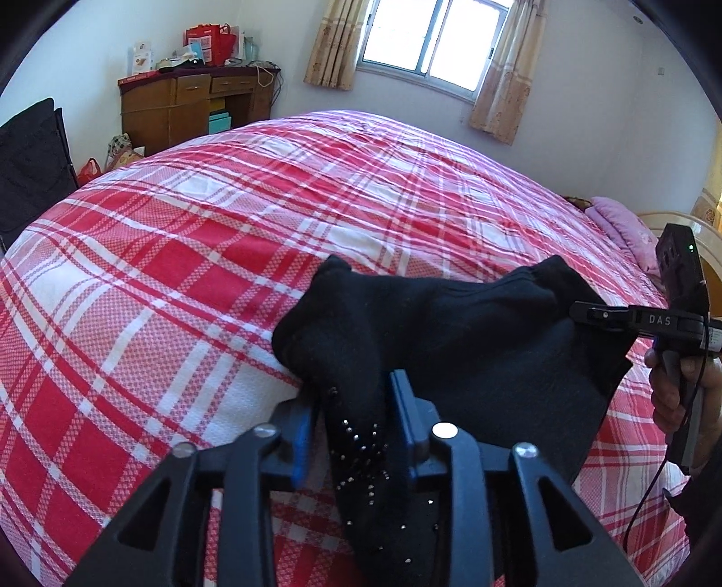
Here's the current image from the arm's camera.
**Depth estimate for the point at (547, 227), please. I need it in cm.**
I'd say 48.0 cm.

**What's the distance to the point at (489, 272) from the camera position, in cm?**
25.4 cm from the camera.

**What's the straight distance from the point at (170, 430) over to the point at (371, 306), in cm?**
Around 11.0 cm.

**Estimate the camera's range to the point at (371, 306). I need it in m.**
About 0.133 m from the camera.

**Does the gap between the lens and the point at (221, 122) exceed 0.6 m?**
Yep.

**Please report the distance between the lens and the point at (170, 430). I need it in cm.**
9.0 cm or so.

